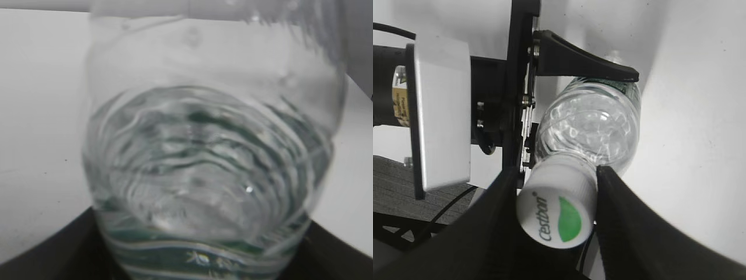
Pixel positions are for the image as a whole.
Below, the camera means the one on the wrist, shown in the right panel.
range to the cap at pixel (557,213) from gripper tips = 1.4 cm
